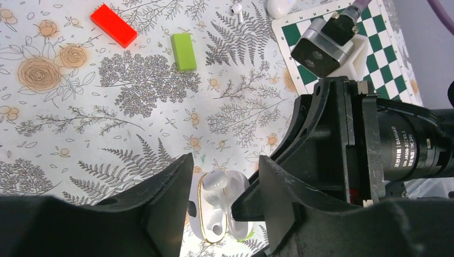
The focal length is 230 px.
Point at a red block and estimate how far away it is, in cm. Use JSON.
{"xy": [106, 19], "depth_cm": 28.3}
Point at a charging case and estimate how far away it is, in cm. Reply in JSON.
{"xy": [212, 219], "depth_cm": 17.4}
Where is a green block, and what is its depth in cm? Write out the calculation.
Position in the image: (182, 43)
Endpoints: (180, 34), (187, 70)
Apparent size = √((187 − 180)² + (70 − 34)²) = 37 px
Physical size ≈ 5.2 cm
Distance = focal length × physical size / apparent size = 230 × 5.2 / 37 = 32.3 cm
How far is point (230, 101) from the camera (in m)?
0.357
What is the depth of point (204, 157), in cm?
33.4
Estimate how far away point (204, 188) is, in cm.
17.3
